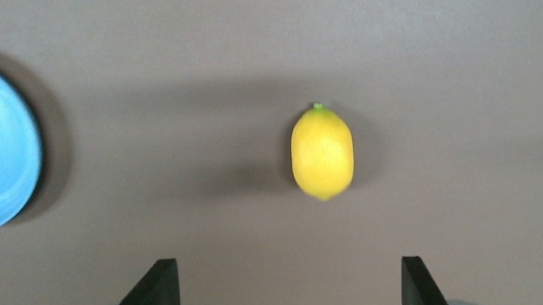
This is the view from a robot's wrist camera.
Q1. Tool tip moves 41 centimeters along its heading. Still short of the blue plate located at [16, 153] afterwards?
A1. no

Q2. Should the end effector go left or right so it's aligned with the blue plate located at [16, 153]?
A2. left

